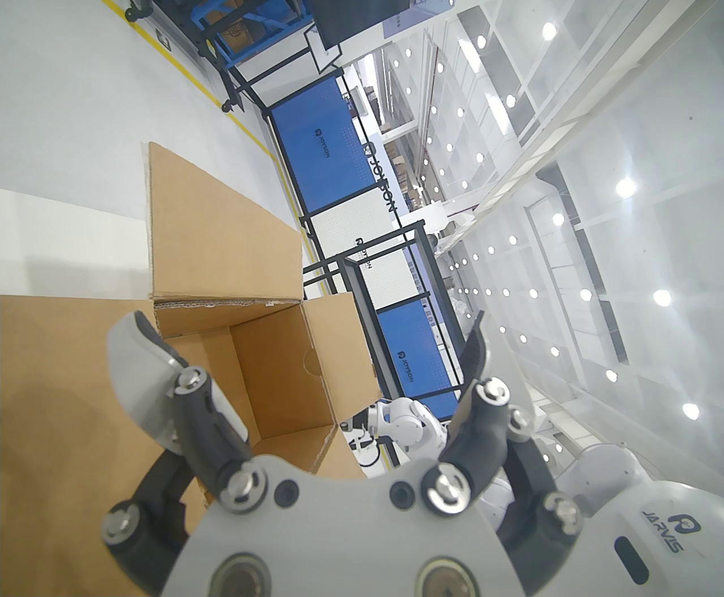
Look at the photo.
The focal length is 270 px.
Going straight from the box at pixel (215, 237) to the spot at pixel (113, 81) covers 5.6 feet.
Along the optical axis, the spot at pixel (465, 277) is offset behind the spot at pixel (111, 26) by 15.8 feet.
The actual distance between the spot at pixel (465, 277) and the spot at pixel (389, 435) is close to 19.9 feet.
